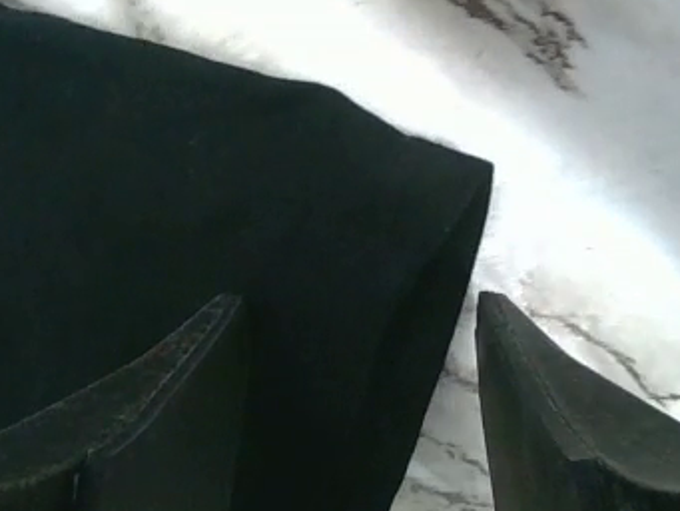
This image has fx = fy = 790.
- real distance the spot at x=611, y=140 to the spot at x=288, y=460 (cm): 9
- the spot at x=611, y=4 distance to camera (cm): 15
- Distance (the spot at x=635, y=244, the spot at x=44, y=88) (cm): 12
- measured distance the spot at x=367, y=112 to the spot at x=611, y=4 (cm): 5
